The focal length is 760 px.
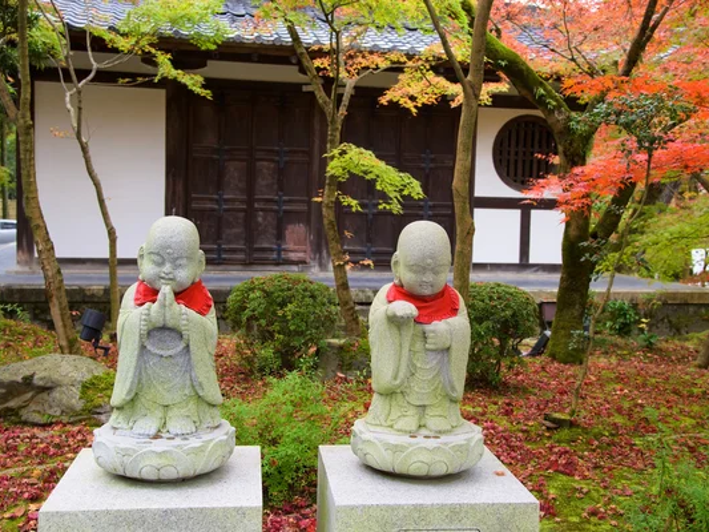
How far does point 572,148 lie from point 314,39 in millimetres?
4636

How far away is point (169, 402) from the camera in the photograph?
13.8 feet

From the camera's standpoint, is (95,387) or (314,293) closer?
(95,387)

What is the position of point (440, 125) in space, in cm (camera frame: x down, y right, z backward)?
(-257, 158, -1397)

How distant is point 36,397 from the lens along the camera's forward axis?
22.0 ft

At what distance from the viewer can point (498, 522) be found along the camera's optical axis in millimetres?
4100

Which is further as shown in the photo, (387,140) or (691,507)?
(387,140)

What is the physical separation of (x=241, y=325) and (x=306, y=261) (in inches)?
215

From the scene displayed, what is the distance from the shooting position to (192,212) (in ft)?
44.5

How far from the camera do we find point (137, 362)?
415 centimetres

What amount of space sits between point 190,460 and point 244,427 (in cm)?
148

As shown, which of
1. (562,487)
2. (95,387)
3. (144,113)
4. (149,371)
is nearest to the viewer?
(149,371)

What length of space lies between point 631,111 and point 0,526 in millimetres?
5437

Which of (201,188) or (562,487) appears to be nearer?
(562,487)

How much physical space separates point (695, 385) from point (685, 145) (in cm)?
335

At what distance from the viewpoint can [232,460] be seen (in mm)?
4592

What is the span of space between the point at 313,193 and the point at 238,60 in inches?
105

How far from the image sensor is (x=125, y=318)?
13.7 ft

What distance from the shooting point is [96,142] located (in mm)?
12910

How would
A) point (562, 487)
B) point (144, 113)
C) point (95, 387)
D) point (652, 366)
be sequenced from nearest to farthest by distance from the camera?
point (562, 487)
point (95, 387)
point (652, 366)
point (144, 113)

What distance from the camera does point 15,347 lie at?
28.4 ft

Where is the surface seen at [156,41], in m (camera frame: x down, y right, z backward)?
(-3.00, -2.66, -10.23)

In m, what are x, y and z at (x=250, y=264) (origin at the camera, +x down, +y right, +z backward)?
(-0.04, -1.88, -13.82)
